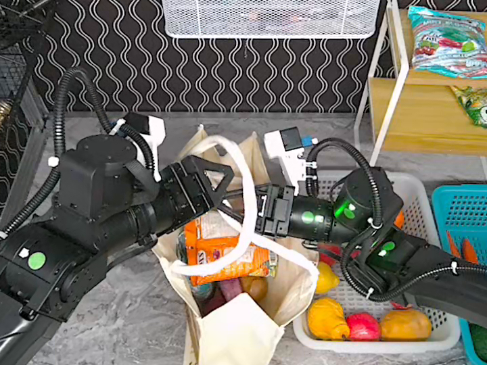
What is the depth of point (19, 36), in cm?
92.5
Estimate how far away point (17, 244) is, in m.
0.451
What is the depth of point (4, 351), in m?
0.414
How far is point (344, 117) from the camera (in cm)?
123.7
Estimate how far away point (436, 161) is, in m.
1.140
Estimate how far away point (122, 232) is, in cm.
51.8
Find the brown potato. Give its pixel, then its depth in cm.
(257, 286), 85.6 cm
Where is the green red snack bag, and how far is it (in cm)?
(452, 46), 81.9 cm
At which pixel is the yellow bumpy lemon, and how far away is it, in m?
(327, 320), 0.845 m
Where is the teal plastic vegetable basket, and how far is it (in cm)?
(472, 222), 101.1 cm
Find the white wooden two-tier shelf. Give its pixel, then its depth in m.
(469, 117), 0.993 m
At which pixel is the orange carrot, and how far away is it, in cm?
(468, 252), 98.0 cm
